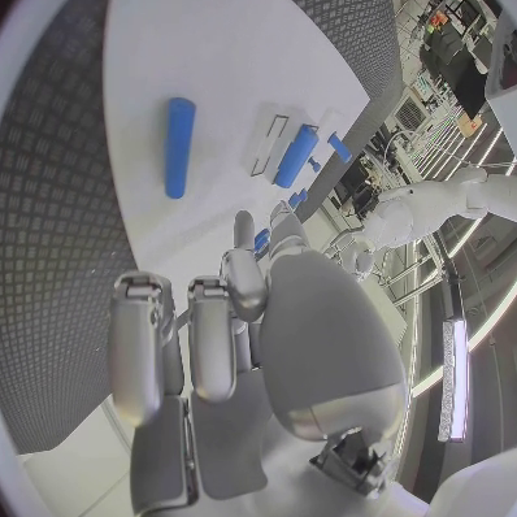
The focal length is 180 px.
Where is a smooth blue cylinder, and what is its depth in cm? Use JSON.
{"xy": [181, 111], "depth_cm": 6.6}
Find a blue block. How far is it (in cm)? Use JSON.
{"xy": [334, 140], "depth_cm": 24.4}
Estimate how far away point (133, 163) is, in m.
0.075
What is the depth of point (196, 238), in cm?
19.1
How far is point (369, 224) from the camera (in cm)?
38.0
